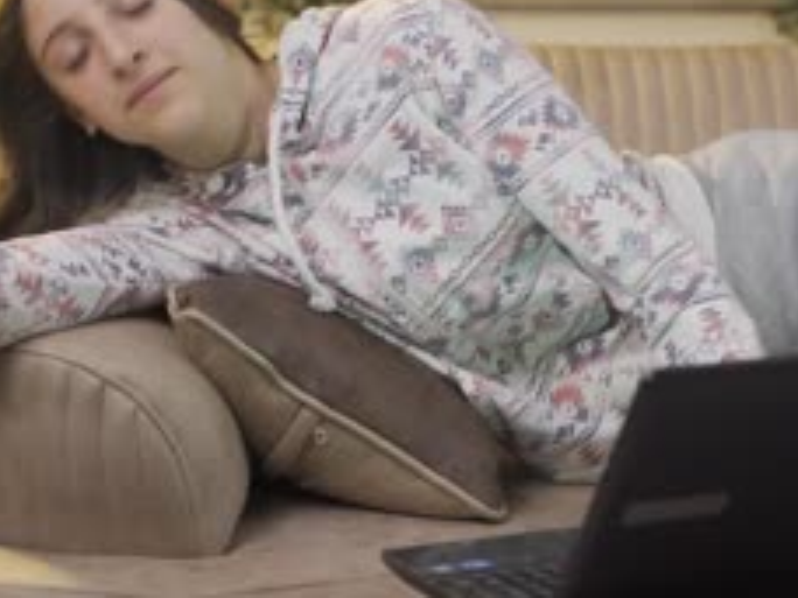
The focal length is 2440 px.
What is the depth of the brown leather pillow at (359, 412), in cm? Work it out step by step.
Opposite edges: (167, 316), (508, 510)
Real size ~ 33.2 cm
Size in the image = sqrt((508 - 167)**2 + (510 - 316)**2) = 392 px
Depth = focal length * real size / size in the image = 2440 * 33.2 / 392 = 206.7 cm
